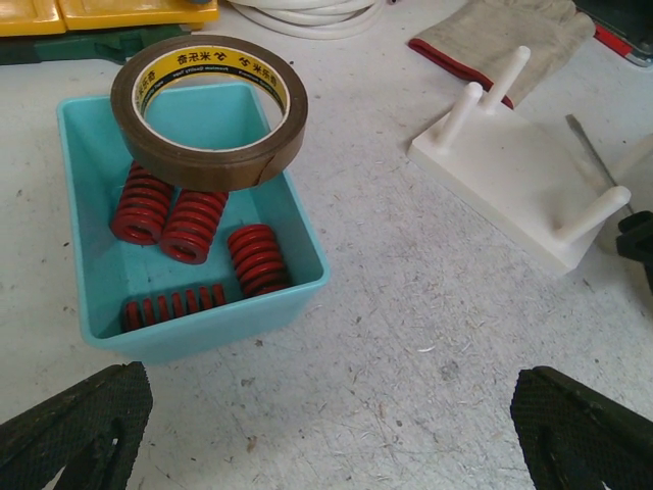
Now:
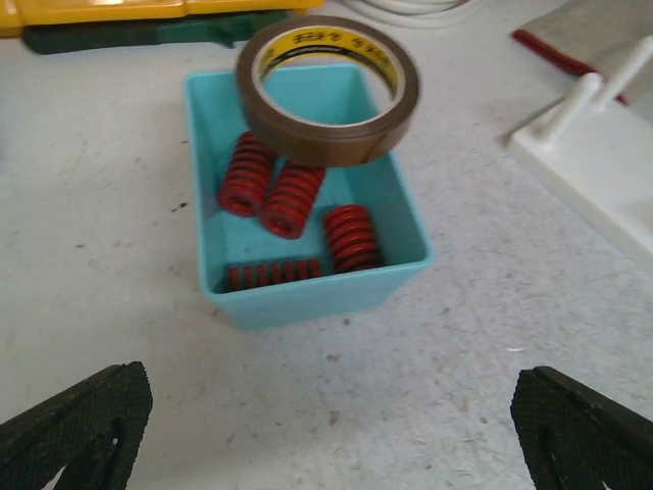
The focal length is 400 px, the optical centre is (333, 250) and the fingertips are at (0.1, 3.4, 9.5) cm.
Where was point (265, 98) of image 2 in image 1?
[146, 125]
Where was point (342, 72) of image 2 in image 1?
[233, 91]
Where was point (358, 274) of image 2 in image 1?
[261, 298]
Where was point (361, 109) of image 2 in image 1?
[256, 128]
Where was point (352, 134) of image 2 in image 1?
[240, 157]
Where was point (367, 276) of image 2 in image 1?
[270, 299]
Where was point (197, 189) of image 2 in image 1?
[75, 225]
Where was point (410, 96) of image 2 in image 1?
[298, 114]
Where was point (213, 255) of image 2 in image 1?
[109, 291]
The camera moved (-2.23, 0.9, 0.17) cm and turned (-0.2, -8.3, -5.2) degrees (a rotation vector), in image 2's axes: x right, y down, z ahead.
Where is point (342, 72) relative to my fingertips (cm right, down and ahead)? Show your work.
Match in image 1: (233, 91)
Lens distortion: small
Corrected for the turn = (233, 91) rotated by (0.2, 8.3, 5.2) degrees = (307, 87)
Parallax in x = 307 − 342 = -35 px
Pixels from centre = 307 − 333 = -26 px
Depth = (focal length × move right − pixels from centre × move ahead) / parallax = (400 × (-2.23) − (-26) × 0.17) / (-35) = (-892 − (-4.42)) / (-35) = -887.58 / (-35) = 25.4 cm
Right of the camera = (x − centre x) × depth / focal length = (342 − 333) × 25.4 / 400 = 0.6 cm
Down from the camera = (y − centre y) × depth / focal length = (72 − 250) × 25.4 / 400 = -11.3 cm
From the fingertips = (right, down, depth) − fingertips = (0.6, -11.3, 25.4) − (0.1, 3.4, 9.5) = (0.5, -14.7, 15.9) cm
Would closing now pinch that exact spot? no
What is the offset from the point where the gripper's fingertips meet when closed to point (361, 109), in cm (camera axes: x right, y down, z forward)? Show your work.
Match in image 1: (256, 128)
Lens distortion: small
Corrected for the turn = (256, 128) rotated by (0.2, 8.3, 5.2) degrees = (326, 125)
Parallax in x = 326 − 361 = -35 px
Pixels from centre = 326 − 333 = -7 px
Depth = (focal length × move right − pixels from centre × move ahead) / parallax = (400 × (-2.23) − (-7) × 0.17) / (-35) = (-892 − (-1.19)) / (-35) = -890.81 / (-35) = 25.5 cm
Right of the camera = (x − centre x) × depth / focal length = (361 − 333) × 25.5 / 400 = 1.8 cm
Down from the camera = (y − centre y) × depth / focal length = (109 − 250) × 25.5 / 400 = -9.0 cm
From the fingertips = (right, down, depth) − fingertips = (1.8, -9.0, 25.5) − (0.1, 3.4, 9.5) = (1.7, -12.4, 16.0) cm
Would closing now pinch that exact spot? no
